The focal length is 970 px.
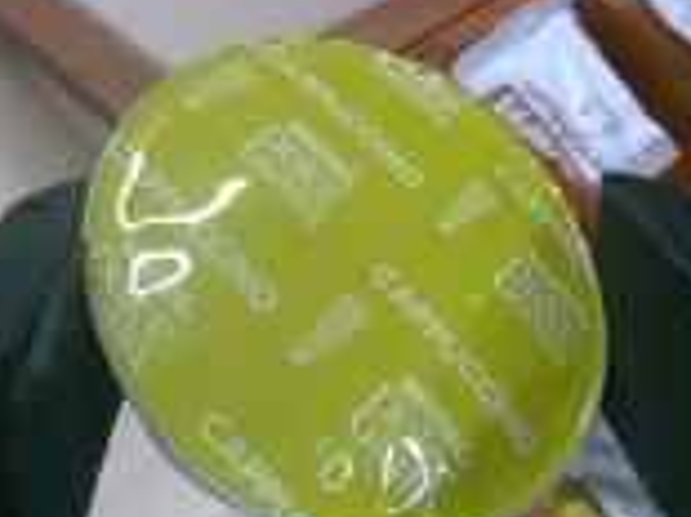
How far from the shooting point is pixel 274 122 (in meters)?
0.096

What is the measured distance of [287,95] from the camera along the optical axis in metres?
0.098

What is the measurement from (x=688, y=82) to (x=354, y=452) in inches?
7.90

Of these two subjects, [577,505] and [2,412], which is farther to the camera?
[577,505]

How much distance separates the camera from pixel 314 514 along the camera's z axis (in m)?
0.084

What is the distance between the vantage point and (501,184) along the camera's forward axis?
0.099m

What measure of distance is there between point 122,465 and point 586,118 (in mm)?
145

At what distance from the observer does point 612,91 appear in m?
0.262

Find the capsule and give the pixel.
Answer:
(345, 291)

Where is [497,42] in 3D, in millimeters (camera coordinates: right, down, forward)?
(39, -56, 250)

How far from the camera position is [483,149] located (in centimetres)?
10.1

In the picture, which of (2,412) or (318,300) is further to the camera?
(318,300)

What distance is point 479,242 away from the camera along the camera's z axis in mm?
96

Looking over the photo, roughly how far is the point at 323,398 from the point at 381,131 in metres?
0.028

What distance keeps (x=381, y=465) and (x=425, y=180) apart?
0.093ft

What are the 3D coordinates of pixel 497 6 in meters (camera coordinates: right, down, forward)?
(0.039, -0.066, 0.253)

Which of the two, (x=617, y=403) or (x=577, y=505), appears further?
(x=577, y=505)

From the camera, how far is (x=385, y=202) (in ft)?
0.313
